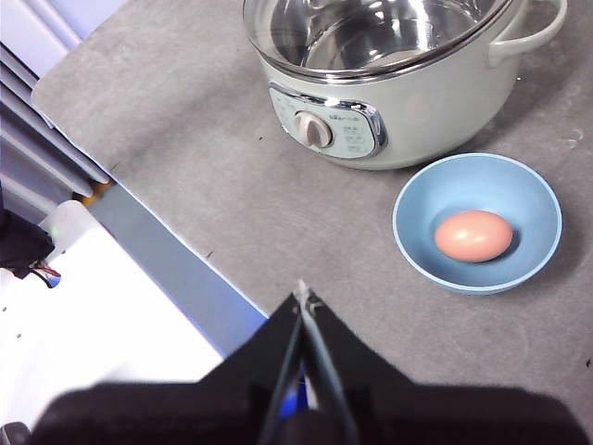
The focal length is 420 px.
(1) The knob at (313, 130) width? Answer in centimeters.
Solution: About 4cm
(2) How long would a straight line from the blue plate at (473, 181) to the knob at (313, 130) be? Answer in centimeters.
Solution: About 15cm
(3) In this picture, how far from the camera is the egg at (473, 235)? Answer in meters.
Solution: About 0.34m
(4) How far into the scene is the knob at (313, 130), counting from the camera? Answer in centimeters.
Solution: About 37cm
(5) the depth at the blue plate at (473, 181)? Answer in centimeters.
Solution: About 36cm
